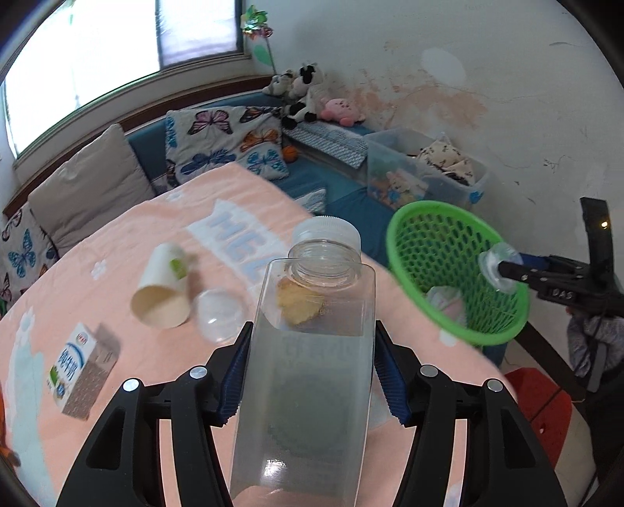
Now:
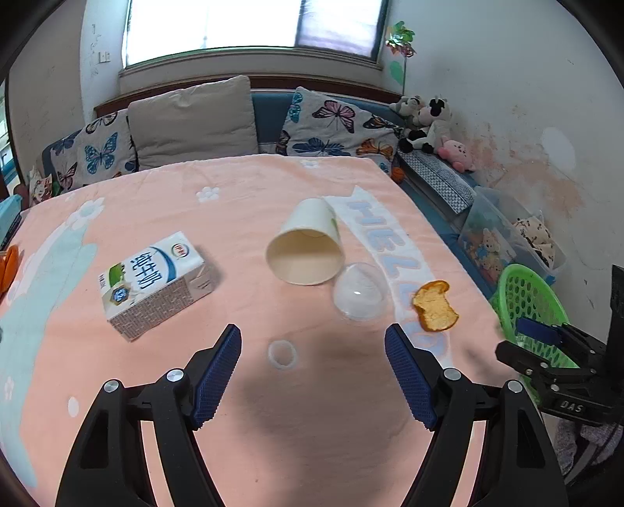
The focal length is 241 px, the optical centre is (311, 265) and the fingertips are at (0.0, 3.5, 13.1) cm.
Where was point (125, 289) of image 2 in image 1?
[62, 385]
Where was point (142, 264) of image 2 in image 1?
[65, 360]
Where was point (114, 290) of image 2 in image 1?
[57, 388]
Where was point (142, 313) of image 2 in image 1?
[79, 397]
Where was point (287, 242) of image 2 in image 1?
[143, 300]
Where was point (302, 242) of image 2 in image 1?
[153, 295]
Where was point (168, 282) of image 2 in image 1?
[82, 368]
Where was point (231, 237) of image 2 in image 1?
[120, 304]
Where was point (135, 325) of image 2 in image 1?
[80, 407]
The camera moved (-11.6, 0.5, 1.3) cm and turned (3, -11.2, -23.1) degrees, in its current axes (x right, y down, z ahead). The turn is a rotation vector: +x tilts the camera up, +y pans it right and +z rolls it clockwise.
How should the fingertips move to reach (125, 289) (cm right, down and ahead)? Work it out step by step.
Same point in image 1: (62, 385)
Lens distortion: too large to triangulate
Depth by eye ≈ 16.5 cm
Right of the camera ≈ -16.5 cm
Down from the camera ≈ 2.2 cm
From the fingertips = (right, down, depth) − fingertips = (-16.5, 2.2, 16.5) − (0.0, 3.5, 13.1) = (-16.5, -1.3, 3.4) cm
Between the fingers? no
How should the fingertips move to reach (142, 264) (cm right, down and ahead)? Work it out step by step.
Same point in image 1: (65, 360)
Lens distortion: too large to triangulate
Depth by eye ≈ 18.8 cm
Right of the camera ≈ -16.1 cm
Down from the camera ≈ -0.1 cm
From the fingertips = (right, down, depth) − fingertips = (-16.1, -0.1, 18.8) − (0.0, 3.5, 13.1) = (-16.1, -3.6, 5.7) cm
Between the fingers? no
